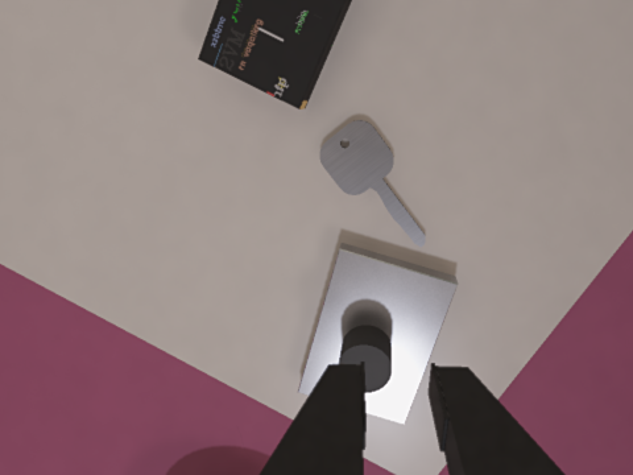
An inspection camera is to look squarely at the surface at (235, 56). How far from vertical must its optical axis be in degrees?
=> 0 degrees.
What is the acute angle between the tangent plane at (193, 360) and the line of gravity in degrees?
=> 88 degrees.
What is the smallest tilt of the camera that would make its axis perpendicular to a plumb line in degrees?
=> 71 degrees.
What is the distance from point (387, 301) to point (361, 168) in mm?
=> 59 mm.
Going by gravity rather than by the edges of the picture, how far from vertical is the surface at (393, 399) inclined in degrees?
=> 90 degrees.
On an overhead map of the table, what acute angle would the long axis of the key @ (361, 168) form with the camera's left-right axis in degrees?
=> 51 degrees.
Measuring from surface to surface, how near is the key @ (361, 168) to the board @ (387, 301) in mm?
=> 9 mm.
